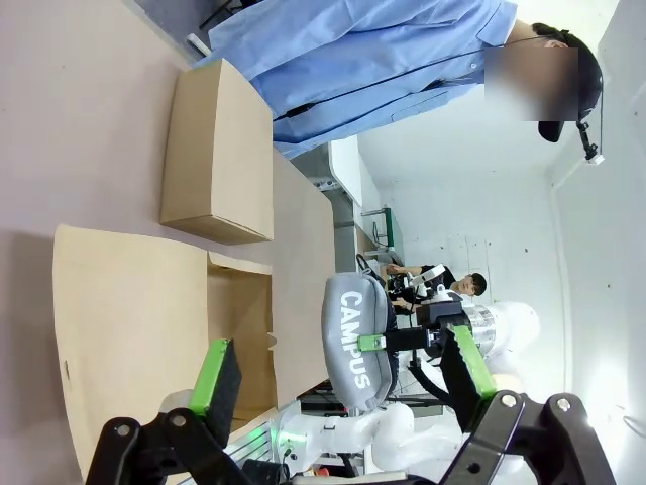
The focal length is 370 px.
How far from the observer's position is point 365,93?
76.5cm

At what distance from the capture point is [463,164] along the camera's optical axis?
363.7 centimetres

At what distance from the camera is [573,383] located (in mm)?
3009

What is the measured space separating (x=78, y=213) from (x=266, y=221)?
299 millimetres

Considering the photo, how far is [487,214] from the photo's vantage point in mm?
3743

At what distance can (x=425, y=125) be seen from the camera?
3.14m

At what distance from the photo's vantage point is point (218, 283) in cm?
57.5

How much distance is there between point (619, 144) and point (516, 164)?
135.5cm

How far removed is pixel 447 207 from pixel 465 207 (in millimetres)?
206

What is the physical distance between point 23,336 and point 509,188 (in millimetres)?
4244

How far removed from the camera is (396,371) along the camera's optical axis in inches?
21.58

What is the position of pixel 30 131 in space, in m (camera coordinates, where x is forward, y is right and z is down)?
(0.259, -0.281, -0.112)

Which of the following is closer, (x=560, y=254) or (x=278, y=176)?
(x=278, y=176)

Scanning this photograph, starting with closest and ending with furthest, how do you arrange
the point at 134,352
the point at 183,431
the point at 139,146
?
the point at 183,431 → the point at 134,352 → the point at 139,146

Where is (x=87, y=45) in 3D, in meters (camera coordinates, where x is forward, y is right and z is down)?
(0.317, -0.274, -0.235)

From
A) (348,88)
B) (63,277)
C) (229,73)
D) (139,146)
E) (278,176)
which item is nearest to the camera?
(63,277)

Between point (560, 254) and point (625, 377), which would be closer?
point (625, 377)

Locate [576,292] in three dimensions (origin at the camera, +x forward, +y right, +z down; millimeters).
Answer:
(3106, 2603, 457)

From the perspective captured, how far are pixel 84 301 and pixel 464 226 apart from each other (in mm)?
3974

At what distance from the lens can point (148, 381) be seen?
0.30 meters

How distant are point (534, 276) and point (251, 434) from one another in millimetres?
3595

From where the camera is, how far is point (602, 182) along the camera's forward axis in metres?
2.55

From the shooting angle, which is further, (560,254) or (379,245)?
(560,254)
